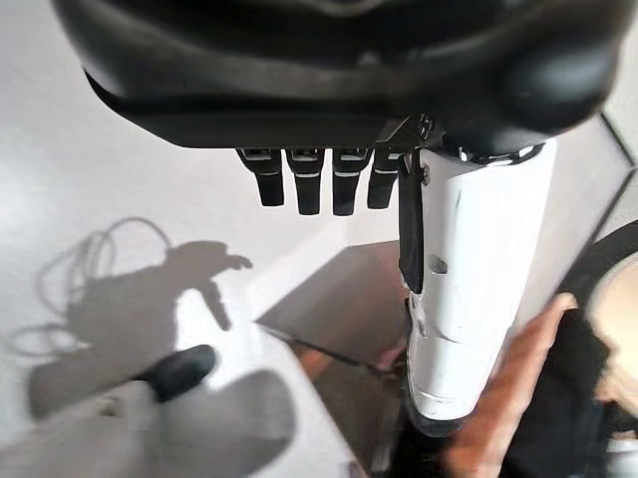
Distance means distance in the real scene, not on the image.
[INFO] straight-line distance point x=76, y=301 to point x=41, y=113: 11.6 inches
[INFO] camera-to-point x=212, y=310 distance: 21.4 inches
[INFO] camera depth of point x=76, y=301: 18.4 inches
[INFO] point x=134, y=163 distance from lens: 20.8 inches
